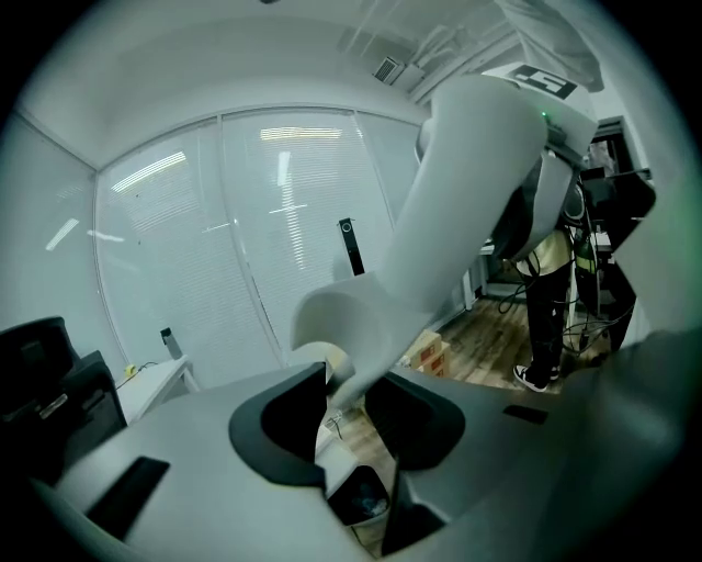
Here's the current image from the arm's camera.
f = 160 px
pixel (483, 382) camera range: 33.8 inches
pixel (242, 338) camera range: 37.2 inches
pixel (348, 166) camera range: 46.4 inches
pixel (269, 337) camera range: 39.9 inches
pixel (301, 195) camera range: 41.5 inches
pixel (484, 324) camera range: 55.9 inches
